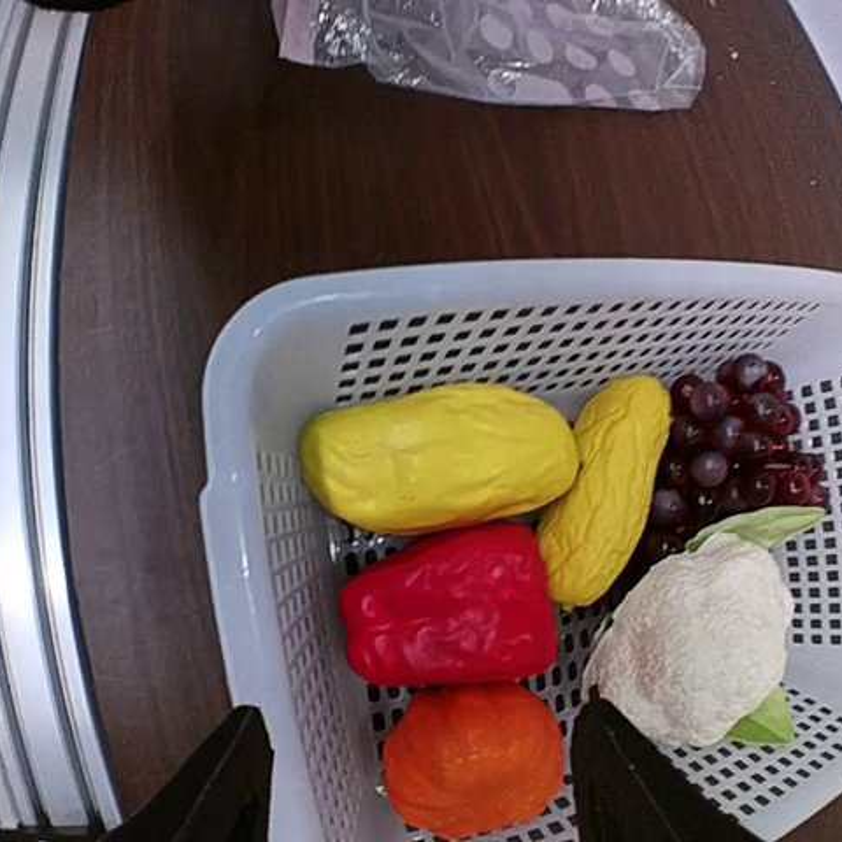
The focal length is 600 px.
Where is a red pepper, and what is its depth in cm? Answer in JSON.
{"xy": [456, 609], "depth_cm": 21.4}
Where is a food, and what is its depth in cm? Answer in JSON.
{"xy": [444, 456], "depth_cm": 23.0}
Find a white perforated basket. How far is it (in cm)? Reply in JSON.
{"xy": [549, 328], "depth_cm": 23.2}
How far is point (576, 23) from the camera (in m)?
0.367
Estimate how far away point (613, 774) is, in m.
0.070
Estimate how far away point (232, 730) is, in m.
0.081
